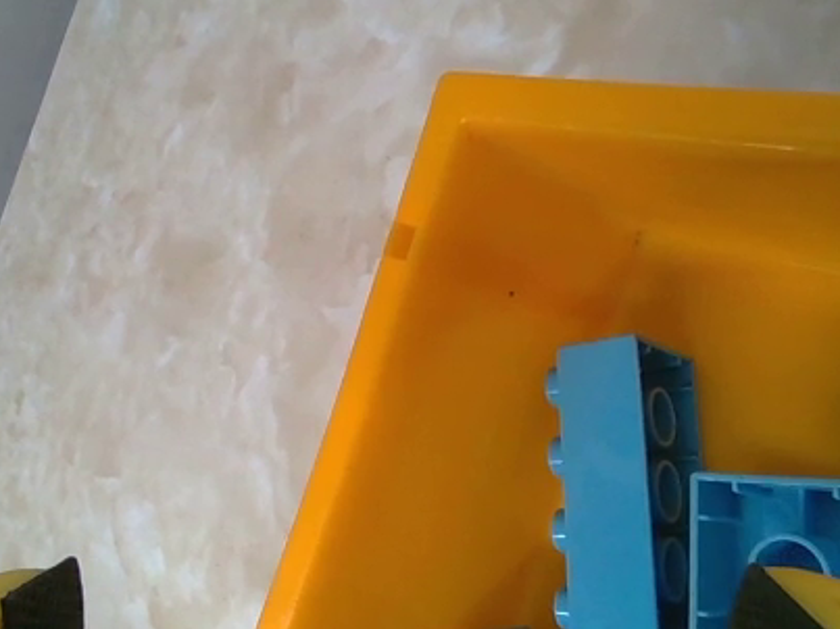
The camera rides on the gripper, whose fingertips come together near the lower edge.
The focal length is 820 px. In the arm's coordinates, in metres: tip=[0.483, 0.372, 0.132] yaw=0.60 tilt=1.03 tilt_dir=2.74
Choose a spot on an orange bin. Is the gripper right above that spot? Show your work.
Orange bin: at (357, 480)
Where the gripper would land: (677, 605)
Error right in the image ~ -0.050 m
Error up in the image ~ 0.024 m
Image right, in the arm's axes = (cos(yaw), sin(yaw)) = (cos(0.60), sin(0.60)) = (0.825, 0.565)
Image up, in the arm's axes = (-sin(yaw), cos(yaw)) = (-0.565, 0.825)
Move = error right * image right + error up * image up = -0.050 * (0.825, 0.565) + 0.024 * (-0.565, 0.825) = (-0.055, -0.008) m
Goal = tip + move = (0.483, 0.372) + (-0.055, -0.008) = (0.428, 0.364) m
Length of the move = sqrt((-0.055)**2 + (-0.008)**2) = 0.056 m
Lined up (within 0.02 m)? 0.056 >= 0.02, so no
